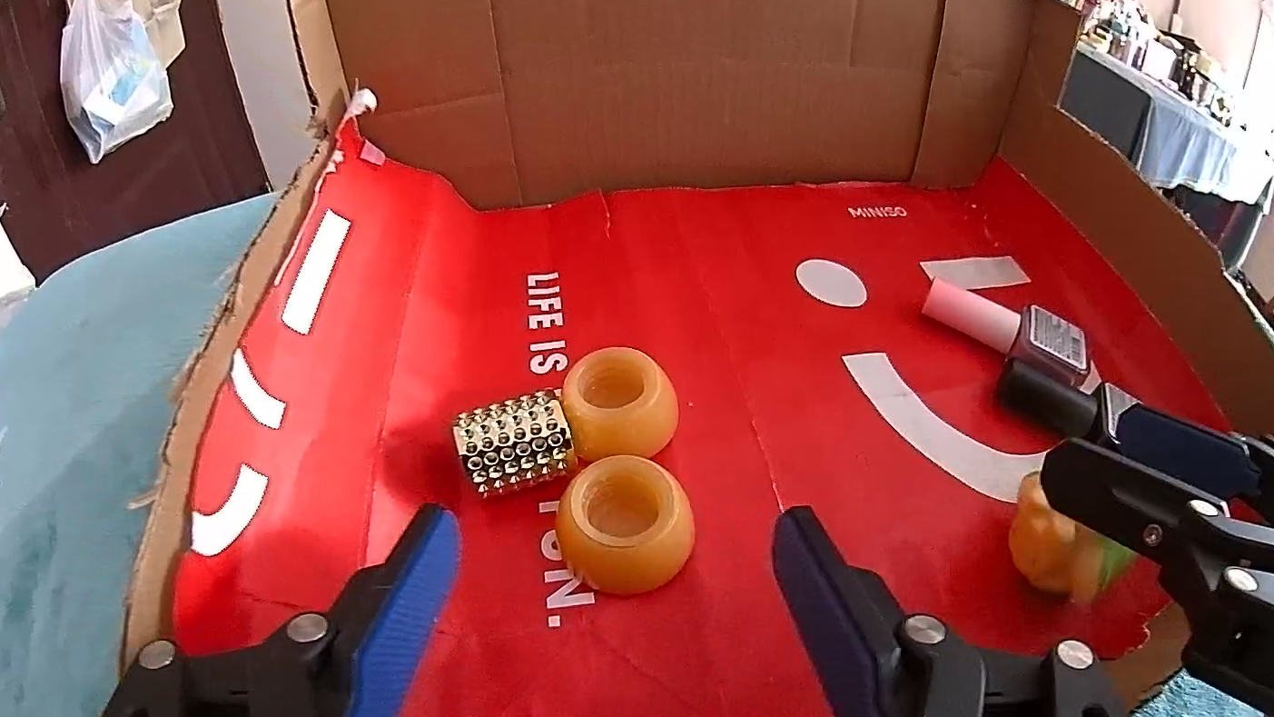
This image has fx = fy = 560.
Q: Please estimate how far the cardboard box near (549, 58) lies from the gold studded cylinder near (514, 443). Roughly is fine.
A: Estimated: 17 cm.
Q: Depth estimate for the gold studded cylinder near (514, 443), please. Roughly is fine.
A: I'd estimate 15 cm.
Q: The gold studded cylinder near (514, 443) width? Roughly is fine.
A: It's about 3 cm across.
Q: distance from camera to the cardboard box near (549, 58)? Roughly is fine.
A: That's 21 cm.
